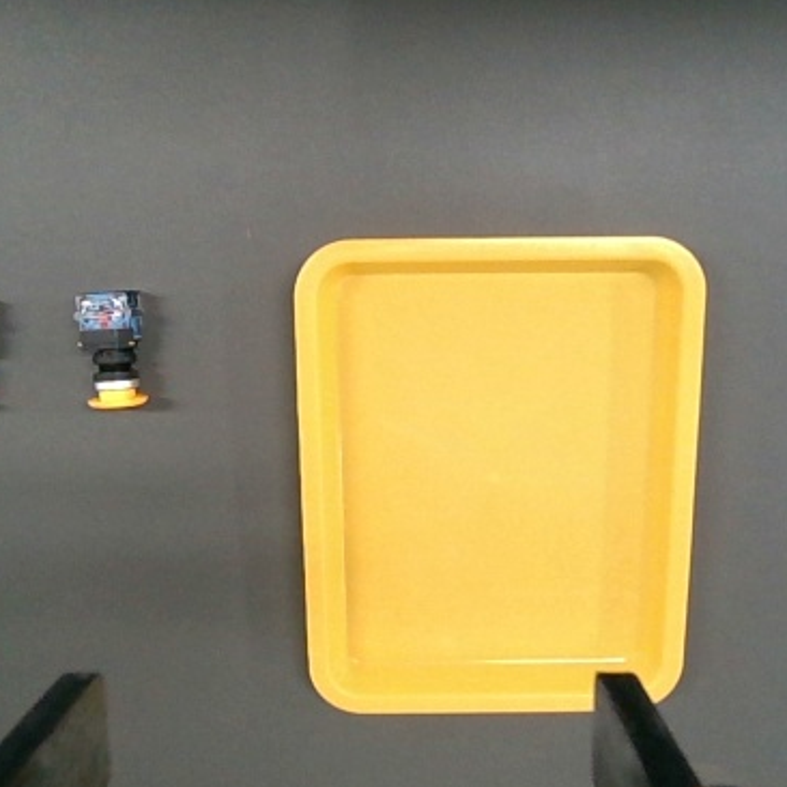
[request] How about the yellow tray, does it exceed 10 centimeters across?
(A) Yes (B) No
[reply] (A) Yes
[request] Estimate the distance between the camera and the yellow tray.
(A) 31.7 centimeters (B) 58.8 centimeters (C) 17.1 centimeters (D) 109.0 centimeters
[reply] (B) 58.8 centimeters
